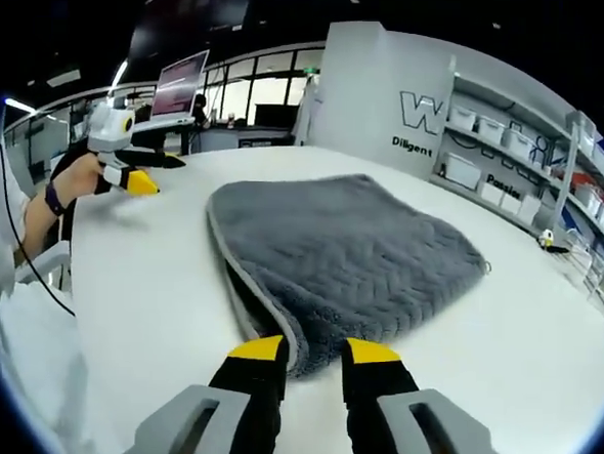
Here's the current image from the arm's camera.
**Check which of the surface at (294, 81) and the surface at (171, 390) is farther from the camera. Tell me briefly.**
The surface at (294, 81) is further away.

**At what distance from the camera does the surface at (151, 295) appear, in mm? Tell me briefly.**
Around 144 mm.

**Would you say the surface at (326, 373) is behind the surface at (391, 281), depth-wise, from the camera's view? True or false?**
False

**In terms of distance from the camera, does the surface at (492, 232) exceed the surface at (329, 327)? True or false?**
True

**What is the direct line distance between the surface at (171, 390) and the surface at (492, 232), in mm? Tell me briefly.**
Roughly 763 mm.

